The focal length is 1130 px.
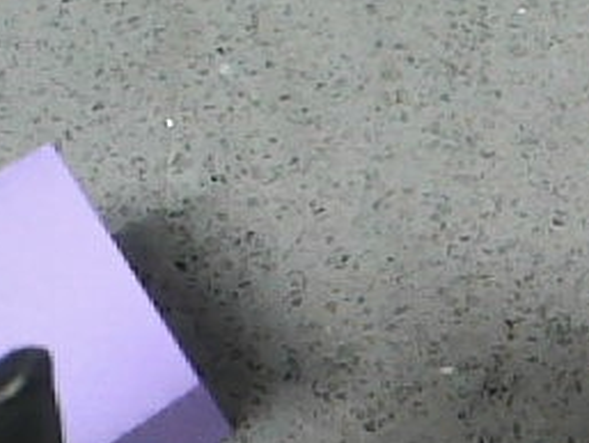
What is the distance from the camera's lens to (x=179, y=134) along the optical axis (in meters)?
0.300

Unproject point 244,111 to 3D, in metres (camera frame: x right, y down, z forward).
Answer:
(-0.013, -0.029, 0.302)

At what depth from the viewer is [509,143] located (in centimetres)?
29.5

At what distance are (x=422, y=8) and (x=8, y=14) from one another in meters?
0.114

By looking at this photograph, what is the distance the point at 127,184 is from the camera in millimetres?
297

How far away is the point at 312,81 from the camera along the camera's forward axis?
30.4 centimetres

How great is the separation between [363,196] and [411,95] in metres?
0.032

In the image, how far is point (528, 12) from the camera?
0.307 m

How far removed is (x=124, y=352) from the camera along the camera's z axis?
222 millimetres

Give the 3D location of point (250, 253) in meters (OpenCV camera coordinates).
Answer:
(-0.011, 0.008, 0.289)

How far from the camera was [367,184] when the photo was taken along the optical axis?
0.293 meters

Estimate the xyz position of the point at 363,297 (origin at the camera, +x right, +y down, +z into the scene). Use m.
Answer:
(0.017, 0.019, 0.284)

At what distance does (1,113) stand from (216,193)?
2.42 inches

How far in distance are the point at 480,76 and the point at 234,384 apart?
0.103 meters

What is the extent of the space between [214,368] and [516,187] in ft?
0.292

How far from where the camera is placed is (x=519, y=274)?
28.4 centimetres

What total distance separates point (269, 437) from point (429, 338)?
45 mm

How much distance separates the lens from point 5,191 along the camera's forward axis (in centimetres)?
23.3
